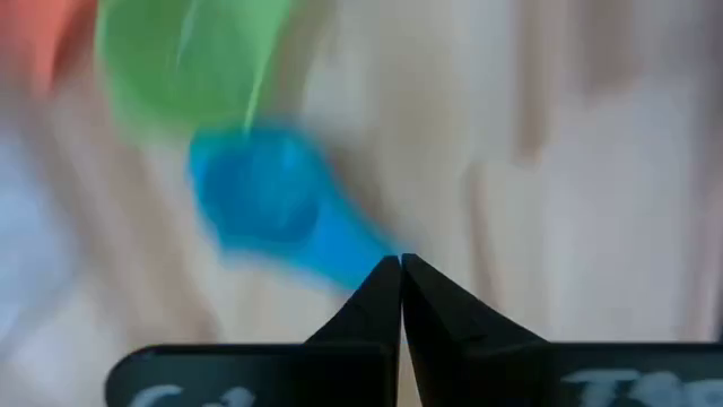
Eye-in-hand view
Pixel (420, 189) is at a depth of twenty-one centimetres.
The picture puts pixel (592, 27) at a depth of seventeen centimetres.
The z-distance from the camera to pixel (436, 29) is eighteen centimetres.
